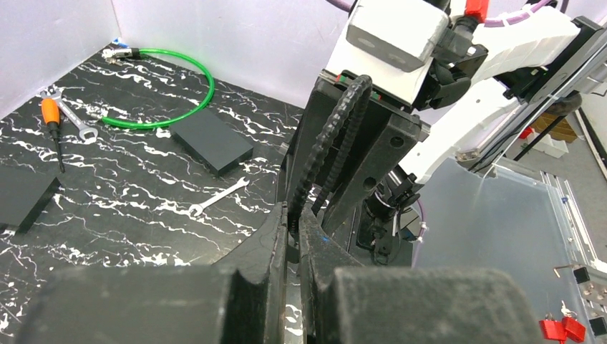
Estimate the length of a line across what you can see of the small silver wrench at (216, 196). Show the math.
Actual span ≈ 12.9 cm
Edges: (190, 213), (245, 179)
Span in the image = √((245 − 190)² + (213 − 179)²) = 65 px
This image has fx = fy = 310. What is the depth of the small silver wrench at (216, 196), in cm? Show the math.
Distance from the camera = focal length × actual span ÷ span in the image = 310 × 12.9 ÷ 65 = 61.5 cm
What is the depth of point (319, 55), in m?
0.742
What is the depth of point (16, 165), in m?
0.560
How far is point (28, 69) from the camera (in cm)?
64.2
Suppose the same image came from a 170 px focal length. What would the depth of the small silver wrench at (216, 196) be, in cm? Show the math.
Distance from the camera = focal length × actual span ÷ span in the image = 170 × 12.9 ÷ 65 = 33.7 cm
